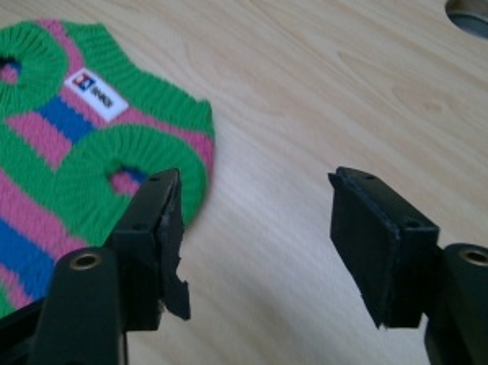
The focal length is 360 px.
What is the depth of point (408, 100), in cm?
19.9
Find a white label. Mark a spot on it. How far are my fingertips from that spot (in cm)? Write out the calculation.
Where the fingertips would meet: pixel (255, 189), depth ≈ 11.2 cm
White label: pixel (85, 83), depth ≈ 19.0 cm
Ahead = object depth - fingertip depth = 19.0 - 11.2 = 7.8 cm
Right of the fingertips ≈ -8.5 cm
Down from the fingertips ≈ -5.2 cm
Total distance = √(ahead² + right² + down²) = √(7.8² + (-8.5)² + (-5.2)²) = 12.7 cm
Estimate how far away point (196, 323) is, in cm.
14.0
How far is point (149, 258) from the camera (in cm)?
6.8
